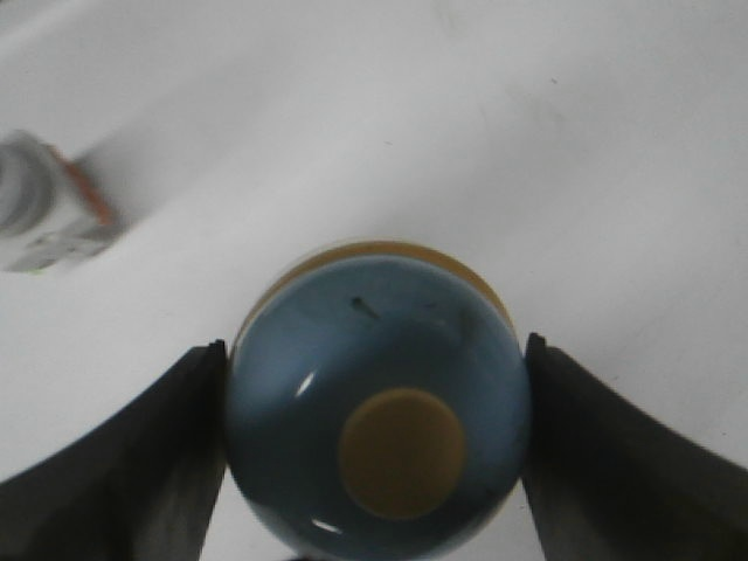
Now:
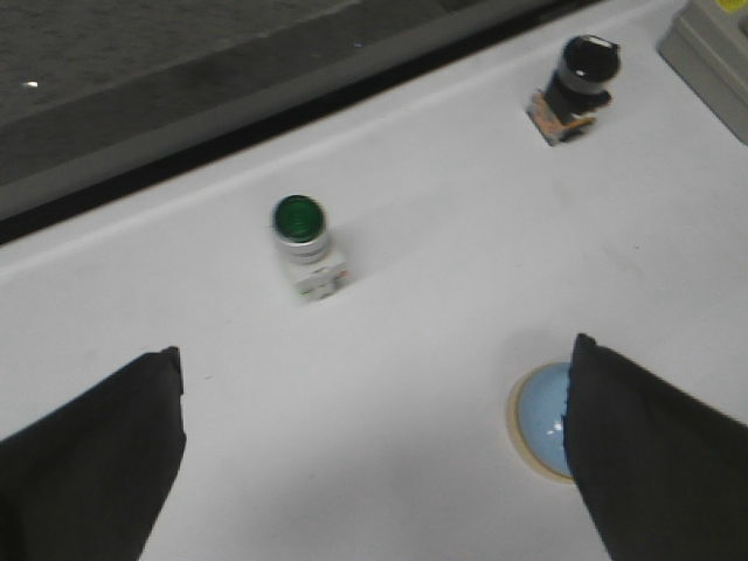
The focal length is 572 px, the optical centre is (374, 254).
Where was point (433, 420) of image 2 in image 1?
hidden
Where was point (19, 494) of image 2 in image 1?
on the gripper
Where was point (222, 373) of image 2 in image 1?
out of view
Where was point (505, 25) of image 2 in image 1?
out of view
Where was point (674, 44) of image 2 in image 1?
out of view
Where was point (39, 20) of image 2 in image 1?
out of view
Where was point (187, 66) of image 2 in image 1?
out of view
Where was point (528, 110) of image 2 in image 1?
out of view
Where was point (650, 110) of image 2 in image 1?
out of view
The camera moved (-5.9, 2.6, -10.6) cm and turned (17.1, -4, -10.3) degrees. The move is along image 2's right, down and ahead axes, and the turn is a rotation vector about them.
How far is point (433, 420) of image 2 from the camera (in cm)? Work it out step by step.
In image 1: hidden, so can't triangulate
Depth ≈ 31.4 cm
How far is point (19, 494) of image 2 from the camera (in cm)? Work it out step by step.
In image 1: it moves with the camera, so can't triangulate
Depth ≈ 6.1 cm
